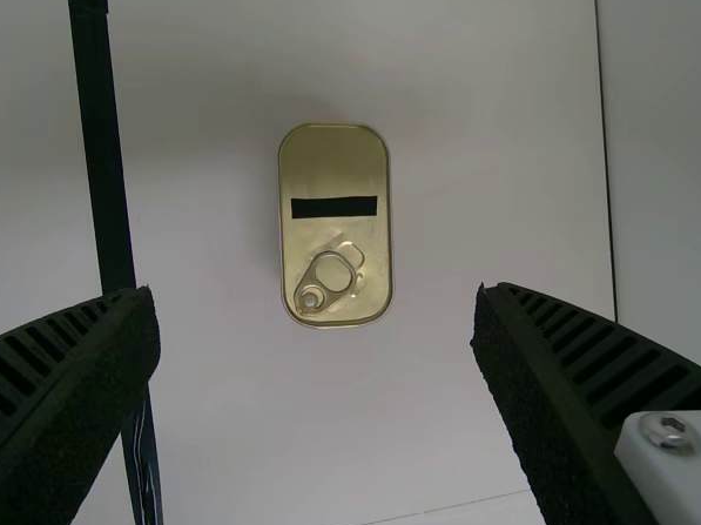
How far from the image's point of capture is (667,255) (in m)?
0.27

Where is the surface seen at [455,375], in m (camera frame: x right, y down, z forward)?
(0.066, 0.071, 0.291)

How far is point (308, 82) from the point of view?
0.27 m

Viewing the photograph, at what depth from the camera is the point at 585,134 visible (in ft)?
1.00

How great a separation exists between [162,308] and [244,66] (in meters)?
0.15

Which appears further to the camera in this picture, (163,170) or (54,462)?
(163,170)

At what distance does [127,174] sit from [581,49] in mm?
296

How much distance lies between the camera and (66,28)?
25.0 cm

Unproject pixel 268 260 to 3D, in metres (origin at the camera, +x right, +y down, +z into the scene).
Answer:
(-0.048, -0.001, 0.270)

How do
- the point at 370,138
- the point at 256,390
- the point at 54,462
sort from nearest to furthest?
the point at 54,462
the point at 370,138
the point at 256,390

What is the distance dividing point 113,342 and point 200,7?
0.24 meters

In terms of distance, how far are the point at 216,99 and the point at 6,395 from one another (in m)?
0.22

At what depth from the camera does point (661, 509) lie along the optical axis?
5.4 cm

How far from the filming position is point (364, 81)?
279 mm

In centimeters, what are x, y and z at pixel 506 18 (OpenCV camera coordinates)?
(10.0, -15.6, 29.4)

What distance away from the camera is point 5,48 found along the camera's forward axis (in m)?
0.24

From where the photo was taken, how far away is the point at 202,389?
0.27 m

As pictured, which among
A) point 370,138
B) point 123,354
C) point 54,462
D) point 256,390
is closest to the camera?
point 54,462

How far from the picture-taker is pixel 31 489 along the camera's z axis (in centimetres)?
6.5

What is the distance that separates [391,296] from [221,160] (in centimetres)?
12.5

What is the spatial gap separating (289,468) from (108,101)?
0.23 m

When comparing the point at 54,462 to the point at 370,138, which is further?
the point at 370,138

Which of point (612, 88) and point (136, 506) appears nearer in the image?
point (136, 506)
